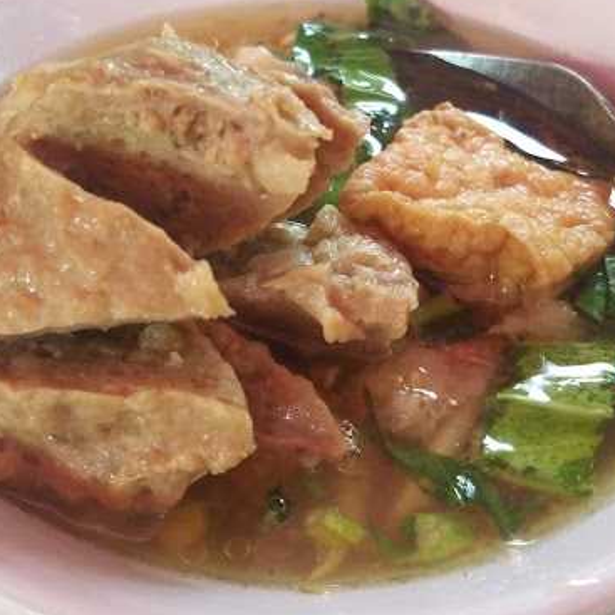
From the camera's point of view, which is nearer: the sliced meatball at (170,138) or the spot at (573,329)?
The sliced meatball at (170,138).
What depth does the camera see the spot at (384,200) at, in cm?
35.0 centimeters.
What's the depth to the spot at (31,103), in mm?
304 millimeters.
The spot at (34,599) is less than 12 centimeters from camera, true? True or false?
False.
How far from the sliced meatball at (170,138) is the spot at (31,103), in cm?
2.8 centimeters.
